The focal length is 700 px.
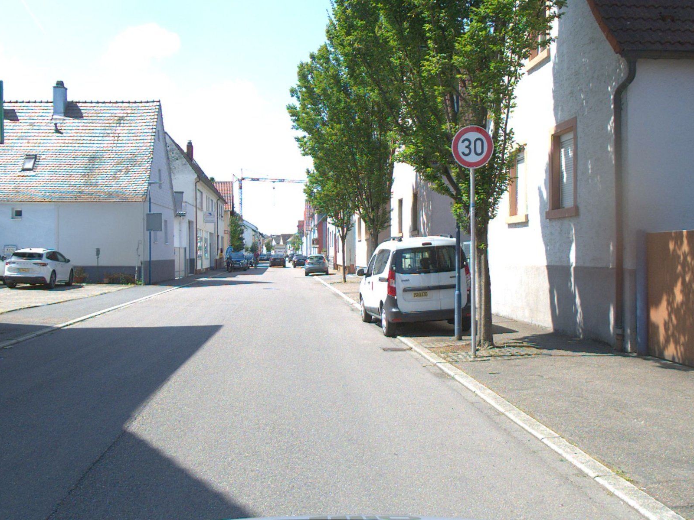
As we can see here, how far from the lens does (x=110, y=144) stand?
118 feet

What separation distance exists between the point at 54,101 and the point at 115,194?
24.0ft

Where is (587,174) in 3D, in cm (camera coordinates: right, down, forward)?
(399, -135, 1174)

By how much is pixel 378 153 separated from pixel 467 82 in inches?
484

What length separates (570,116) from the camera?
12304 millimetres

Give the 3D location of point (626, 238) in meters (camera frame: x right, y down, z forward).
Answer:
(4.11, -0.31, 10.40)

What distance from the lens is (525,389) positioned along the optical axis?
779 centimetres

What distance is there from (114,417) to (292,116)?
1889 centimetres

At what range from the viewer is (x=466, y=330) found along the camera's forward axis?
13334 mm

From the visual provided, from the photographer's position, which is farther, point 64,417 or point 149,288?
point 149,288

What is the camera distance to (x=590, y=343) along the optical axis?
11118 millimetres

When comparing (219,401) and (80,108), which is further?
(80,108)

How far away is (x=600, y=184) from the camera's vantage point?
11292 mm

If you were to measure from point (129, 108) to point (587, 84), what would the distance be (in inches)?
1214

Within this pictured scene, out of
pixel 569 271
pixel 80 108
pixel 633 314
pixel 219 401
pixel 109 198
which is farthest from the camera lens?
pixel 80 108

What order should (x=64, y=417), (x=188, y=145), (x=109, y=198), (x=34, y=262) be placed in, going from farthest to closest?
(x=188, y=145), (x=109, y=198), (x=34, y=262), (x=64, y=417)

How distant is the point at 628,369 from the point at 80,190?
30640mm

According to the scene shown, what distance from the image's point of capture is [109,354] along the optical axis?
1086cm

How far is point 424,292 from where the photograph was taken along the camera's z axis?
42.9 feet

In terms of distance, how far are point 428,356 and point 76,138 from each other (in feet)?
101

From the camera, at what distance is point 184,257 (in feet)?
152

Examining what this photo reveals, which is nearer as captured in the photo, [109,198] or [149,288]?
[149,288]

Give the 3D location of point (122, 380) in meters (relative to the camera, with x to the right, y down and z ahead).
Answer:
(-2.79, 1.42, 8.64)
